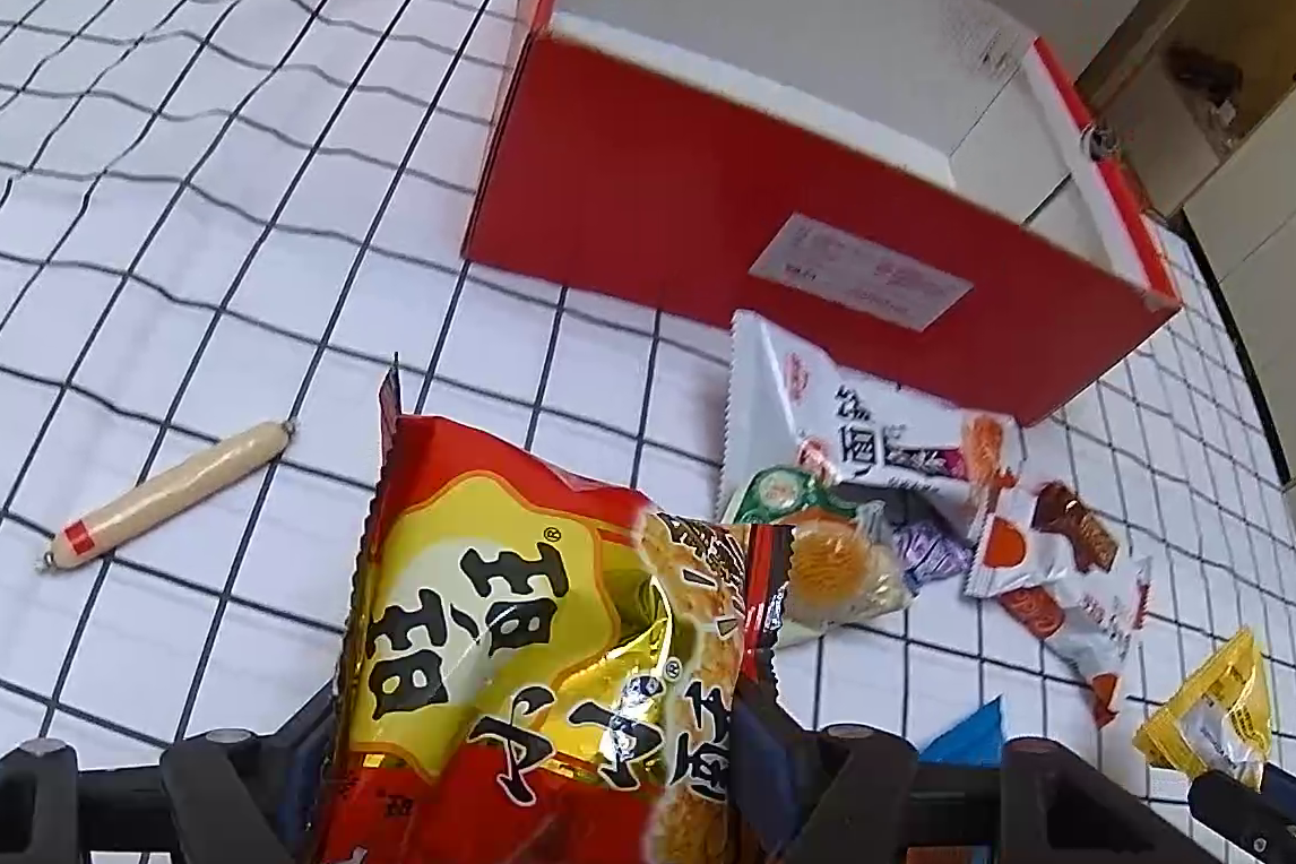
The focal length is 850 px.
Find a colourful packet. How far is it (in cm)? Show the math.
Position in the image: (545, 653)
Opposite edges: (344, 647), (731, 708)
Size in the image = sqrt((731 - 344)**2 + (708 - 647)**2) = 392 px
Actual size ~ 6.1 cm
Depth = focal length * actual size / size in the image = 850 * 6.1 / 392 = 13.2 cm
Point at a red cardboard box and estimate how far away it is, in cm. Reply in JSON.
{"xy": [746, 106], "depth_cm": 22.8}
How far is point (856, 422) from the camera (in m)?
0.276
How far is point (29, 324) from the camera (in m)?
0.251
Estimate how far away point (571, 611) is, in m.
0.128
